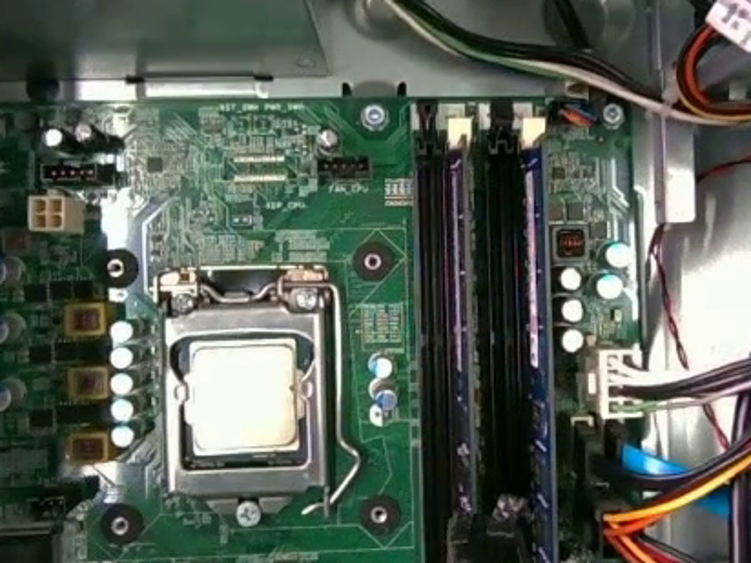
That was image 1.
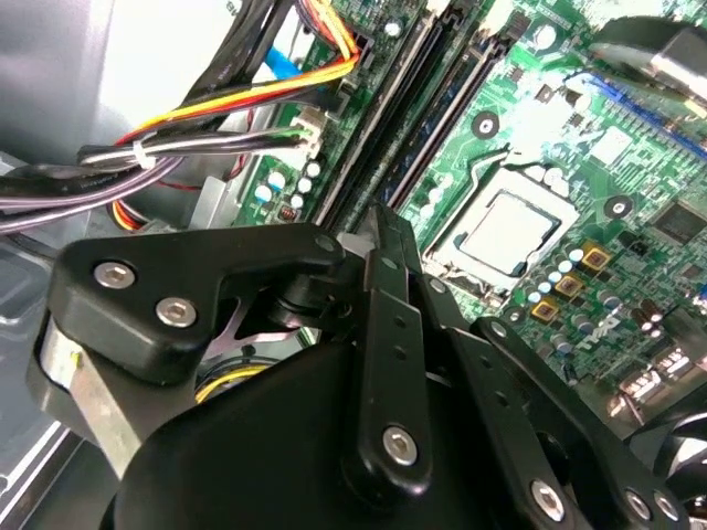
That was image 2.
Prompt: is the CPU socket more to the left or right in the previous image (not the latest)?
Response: Left.

